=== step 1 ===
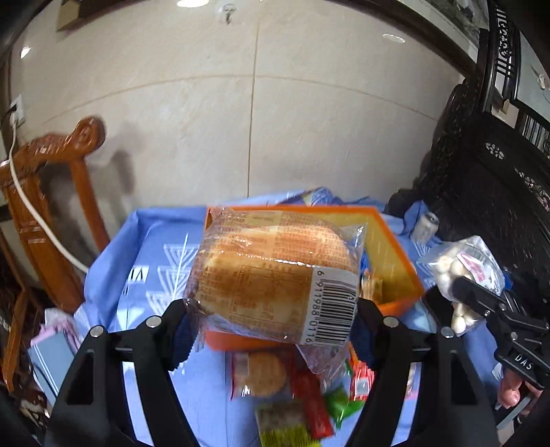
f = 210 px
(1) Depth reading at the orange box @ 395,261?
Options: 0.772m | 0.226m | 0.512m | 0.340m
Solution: 0.340m
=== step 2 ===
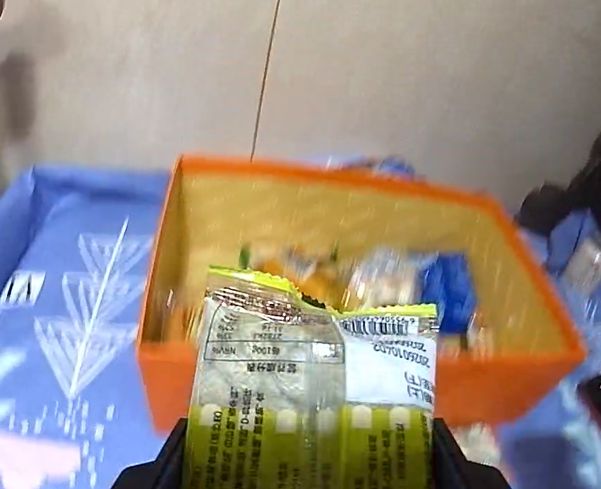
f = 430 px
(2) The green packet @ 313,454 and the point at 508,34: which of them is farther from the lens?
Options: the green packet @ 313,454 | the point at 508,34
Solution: the point at 508,34
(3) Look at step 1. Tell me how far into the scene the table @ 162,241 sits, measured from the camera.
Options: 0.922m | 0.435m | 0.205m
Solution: 0.435m
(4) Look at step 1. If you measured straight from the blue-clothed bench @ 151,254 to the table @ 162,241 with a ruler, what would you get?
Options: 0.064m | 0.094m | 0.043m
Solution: 0.043m
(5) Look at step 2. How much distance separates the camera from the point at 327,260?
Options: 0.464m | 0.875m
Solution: 0.464m
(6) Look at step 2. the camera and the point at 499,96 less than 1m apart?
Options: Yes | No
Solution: Yes
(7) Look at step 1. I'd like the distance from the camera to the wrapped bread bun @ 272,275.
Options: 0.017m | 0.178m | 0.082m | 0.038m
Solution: 0.082m
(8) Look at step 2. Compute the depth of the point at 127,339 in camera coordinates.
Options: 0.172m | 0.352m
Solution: 0.352m
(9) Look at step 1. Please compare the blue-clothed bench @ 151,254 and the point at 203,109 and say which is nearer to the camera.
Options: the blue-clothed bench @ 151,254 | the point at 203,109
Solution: the point at 203,109
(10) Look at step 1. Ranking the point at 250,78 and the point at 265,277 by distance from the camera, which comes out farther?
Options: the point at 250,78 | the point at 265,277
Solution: the point at 250,78
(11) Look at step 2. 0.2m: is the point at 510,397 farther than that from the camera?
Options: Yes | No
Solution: Yes
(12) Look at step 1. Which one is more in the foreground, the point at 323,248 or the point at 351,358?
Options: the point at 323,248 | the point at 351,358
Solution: the point at 323,248
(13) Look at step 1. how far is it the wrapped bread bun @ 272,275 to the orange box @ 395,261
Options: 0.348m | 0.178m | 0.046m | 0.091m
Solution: 0.348m
